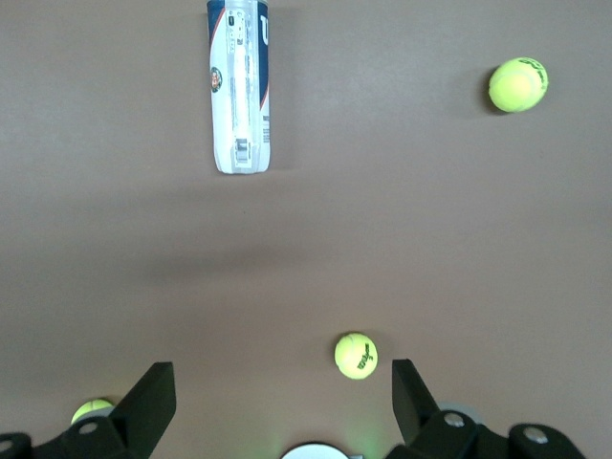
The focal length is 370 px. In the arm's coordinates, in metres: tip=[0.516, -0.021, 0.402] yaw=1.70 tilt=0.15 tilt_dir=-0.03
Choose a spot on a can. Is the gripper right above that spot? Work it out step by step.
Can: at (236, 21)
Going straight down, the gripper lands at: (304, 200)
Gap right in the picture ≈ -0.073 m
Gap up in the picture ≈ 0.226 m
Picture right, in the arm's axes = (cos(yaw), sin(yaw)) = (cos(1.70), sin(1.70)) = (-0.129, 0.992)
Picture up, in the arm's axes = (-sin(yaw), cos(yaw)) = (-0.992, -0.129)
Move = gap right × picture right + gap up × picture up = -0.073 × (-0.129, 0.992) + 0.226 × (-0.992, -0.129) = (-0.215, -0.102) m
Goal = tip + move = (0.516, -0.021) + (-0.215, -0.102) = (0.301, -0.123) m
Length of the move = √((-0.215)² + (-0.102)²) = 0.238 m
Lined up (within 0.02 m)? 0.238 ≥ 0.02, so no
